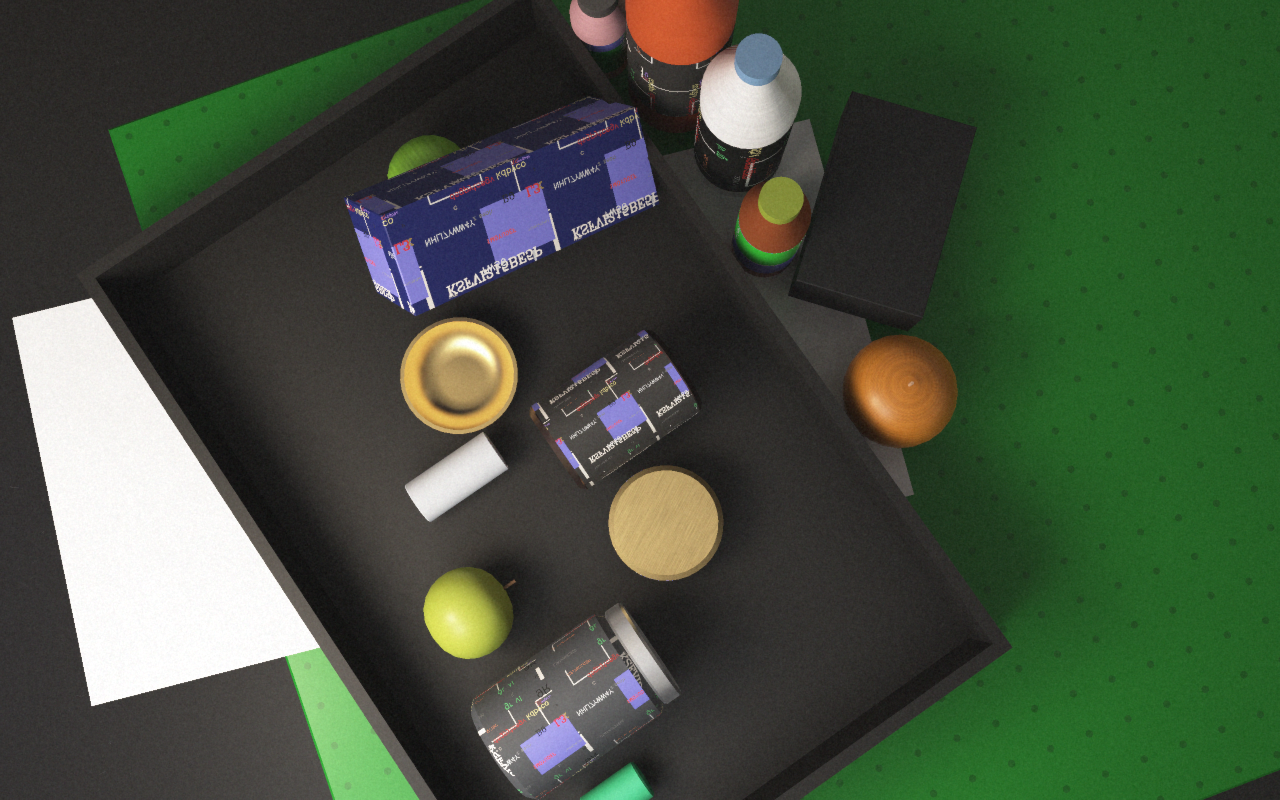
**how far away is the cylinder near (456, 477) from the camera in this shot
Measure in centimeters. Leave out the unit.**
102.0

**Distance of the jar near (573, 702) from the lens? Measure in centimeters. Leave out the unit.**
94.9

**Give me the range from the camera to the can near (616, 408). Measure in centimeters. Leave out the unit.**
98.5

